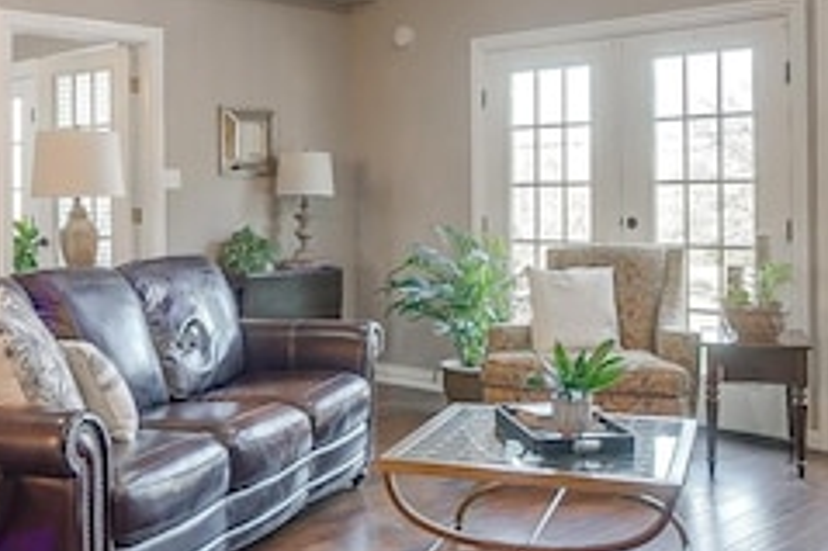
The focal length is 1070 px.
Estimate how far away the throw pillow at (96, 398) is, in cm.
314.1
